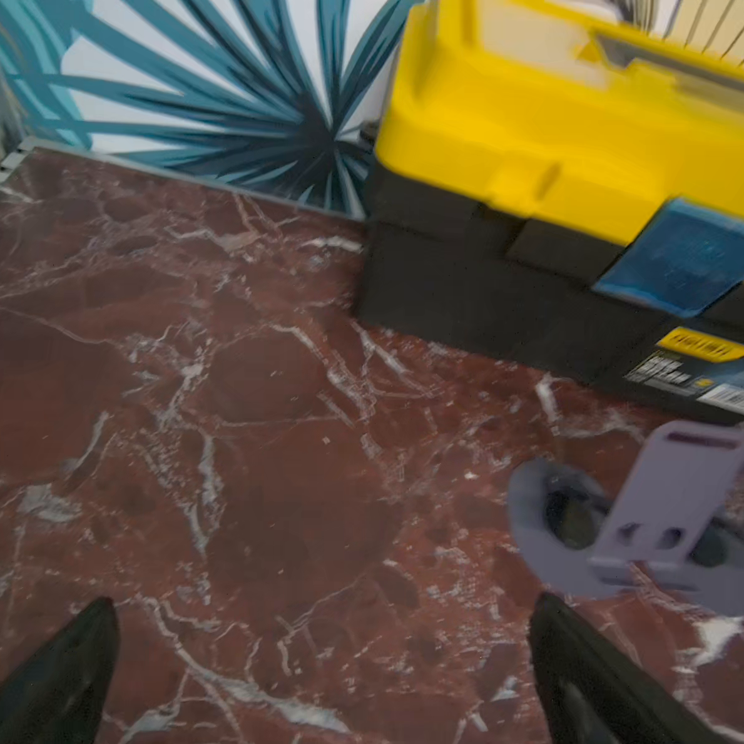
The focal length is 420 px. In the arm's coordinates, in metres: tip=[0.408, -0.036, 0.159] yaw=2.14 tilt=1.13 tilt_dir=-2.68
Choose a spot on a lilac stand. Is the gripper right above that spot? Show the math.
Lilac stand: at (659, 514)
Spot straight below the gripper: (255, 666)
Gap right in the picture: about 0.194 m
Gap up in the picture: about 0.060 m
Picture right, in the arm's axes = (cos(yaw), sin(yaw)) = (cos(2.14), sin(2.14)) = (-0.539, 0.842)
Picture up, in the arm's axes = (-sin(yaw), cos(yaw)) = (-0.842, -0.539)
Move = gap right * picture right + gap up * picture up = 0.194 * (-0.539, 0.842) + 0.060 * (-0.842, -0.539) = (-0.155, 0.131) m
New position = tip + move = (0.408, -0.036) + (-0.155, 0.131) = (0.253, 0.095) m
Length of the move = sqrt((-0.155)^2 + 0.131^2) = 0.203 m
Lined up (within 0.02 m)? 0.203 >= 0.02, so no
